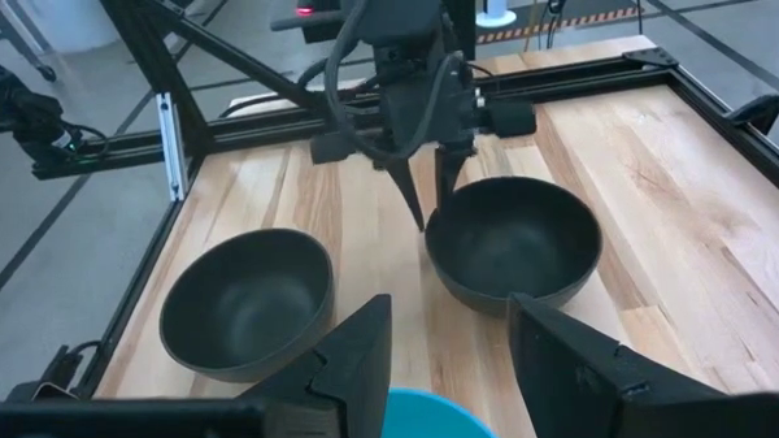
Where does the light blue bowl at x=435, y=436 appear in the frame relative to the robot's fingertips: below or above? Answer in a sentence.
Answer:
In the frame, the light blue bowl at x=435, y=436 is below the robot's fingertips.
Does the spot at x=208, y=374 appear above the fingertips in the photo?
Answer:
No.
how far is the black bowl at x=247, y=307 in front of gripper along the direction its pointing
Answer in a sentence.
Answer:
The approach depth from the fingertips to the black bowl at x=247, y=307 is about 26.3 cm.
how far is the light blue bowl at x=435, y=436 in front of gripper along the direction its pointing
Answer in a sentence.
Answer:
The approach depth from the fingertips to the light blue bowl at x=435, y=436 is about 9.7 cm.
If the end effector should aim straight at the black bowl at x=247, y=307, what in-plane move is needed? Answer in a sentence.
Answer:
The horizontal and vertical correction to target the black bowl at x=247, y=307 is 16.9 cm to the left and 15.3 cm down.
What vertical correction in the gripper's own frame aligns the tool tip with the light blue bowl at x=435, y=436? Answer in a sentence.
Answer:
The TCP, moving up or down in the gripper's own frame to center on the light blue bowl at x=435, y=436, needs to go 14.4 cm down.
